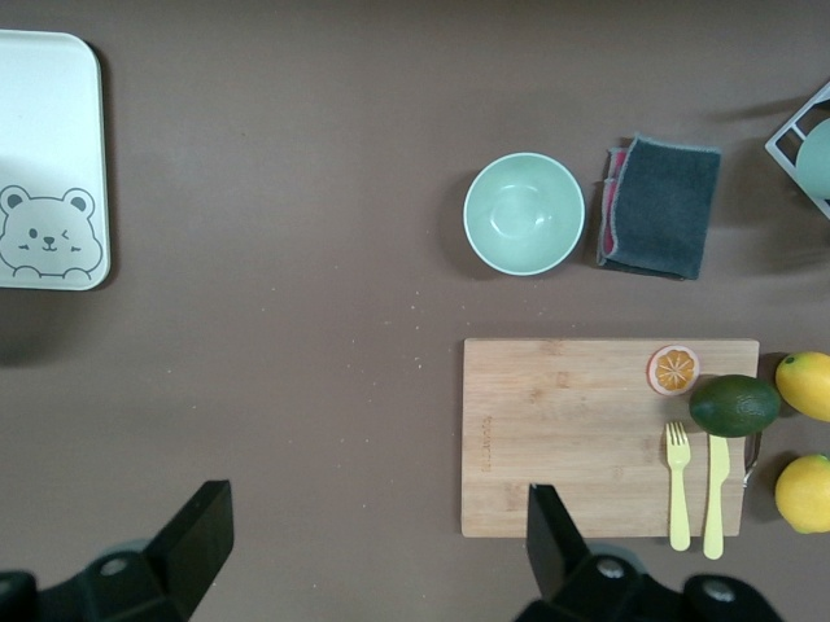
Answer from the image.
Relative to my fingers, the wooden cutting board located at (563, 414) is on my right.
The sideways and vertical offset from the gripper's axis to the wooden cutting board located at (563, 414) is 0.180 m to the right and 0.101 m down.
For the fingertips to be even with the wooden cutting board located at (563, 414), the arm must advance 0.395 m.
